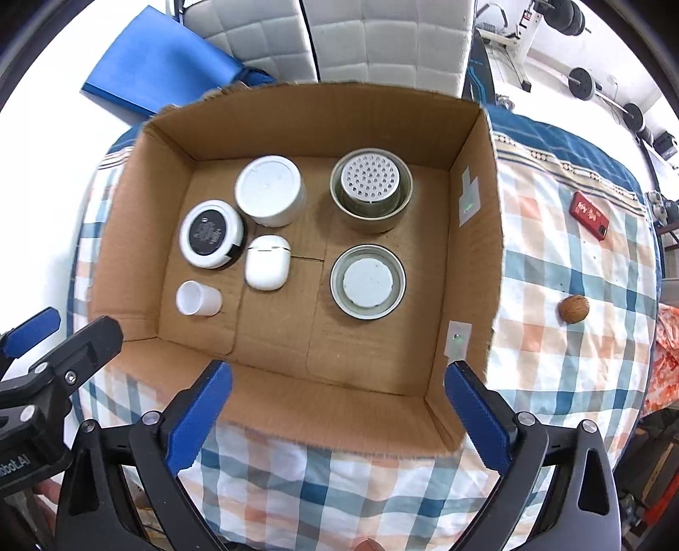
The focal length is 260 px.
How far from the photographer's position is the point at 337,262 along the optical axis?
221mm

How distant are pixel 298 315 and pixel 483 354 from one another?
170 mm

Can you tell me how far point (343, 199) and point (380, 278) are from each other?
2.86 inches

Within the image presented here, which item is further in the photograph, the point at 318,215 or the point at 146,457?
the point at 318,215

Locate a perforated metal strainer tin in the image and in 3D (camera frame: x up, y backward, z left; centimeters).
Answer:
(371, 189), at (7.7, -19.2, -2.6)

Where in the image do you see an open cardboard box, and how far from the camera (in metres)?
(127, 254), 0.211 metres

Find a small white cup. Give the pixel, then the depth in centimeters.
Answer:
(197, 298), 22.7 centimeters

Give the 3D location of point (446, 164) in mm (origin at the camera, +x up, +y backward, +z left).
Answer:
(127, -231, -112)

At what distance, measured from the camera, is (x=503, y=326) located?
0.22m

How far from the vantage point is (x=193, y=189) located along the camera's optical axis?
0.918 feet

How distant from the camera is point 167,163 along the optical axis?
237 mm

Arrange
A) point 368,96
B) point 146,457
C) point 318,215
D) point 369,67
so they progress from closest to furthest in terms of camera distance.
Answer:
point 146,457, point 368,96, point 318,215, point 369,67

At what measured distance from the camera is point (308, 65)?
549 millimetres

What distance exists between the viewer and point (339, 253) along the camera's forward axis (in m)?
0.25

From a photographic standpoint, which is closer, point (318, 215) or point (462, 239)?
point (462, 239)

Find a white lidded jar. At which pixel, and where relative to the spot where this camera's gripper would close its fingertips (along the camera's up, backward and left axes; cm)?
(268, 190), offset (12.8, -9.7, 6.5)

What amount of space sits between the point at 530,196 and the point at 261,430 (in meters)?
0.34

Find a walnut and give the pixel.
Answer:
(574,310)

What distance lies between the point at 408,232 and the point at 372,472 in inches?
9.86

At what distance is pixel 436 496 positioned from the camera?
0.689 ft

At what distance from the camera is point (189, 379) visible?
0.18 m

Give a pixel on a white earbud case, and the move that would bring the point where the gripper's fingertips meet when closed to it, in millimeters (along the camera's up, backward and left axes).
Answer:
[267, 262], offset (62, -113, 67)

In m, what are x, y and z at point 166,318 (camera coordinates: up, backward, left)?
(-0.037, -0.268, 0.208)
